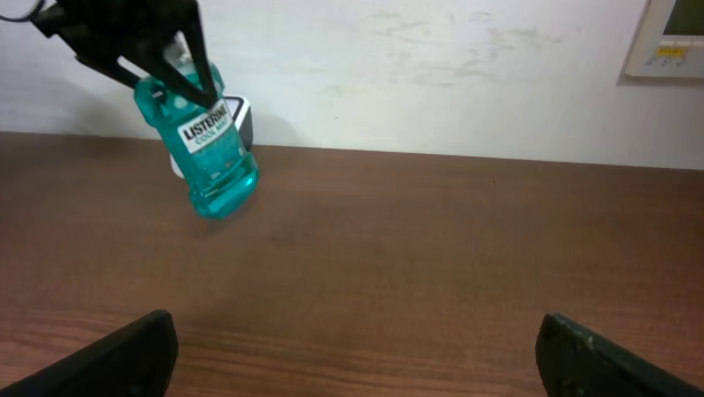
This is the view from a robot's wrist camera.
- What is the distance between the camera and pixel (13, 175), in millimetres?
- Around 531 mm
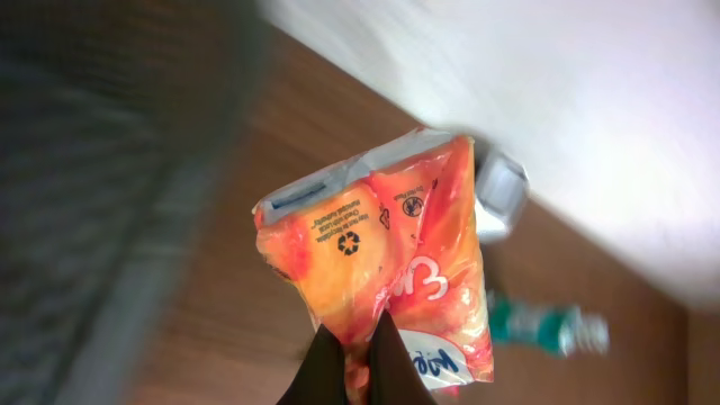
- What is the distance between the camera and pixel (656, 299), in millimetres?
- Around 904 mm
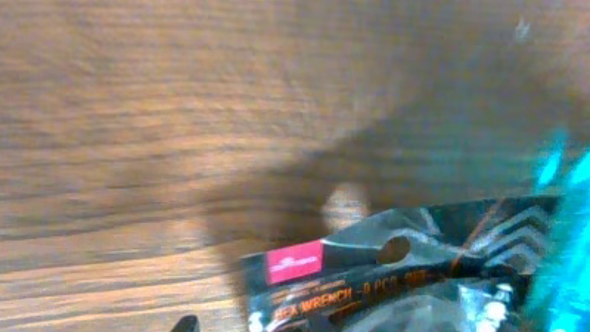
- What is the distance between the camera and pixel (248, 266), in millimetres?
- Around 131 mm
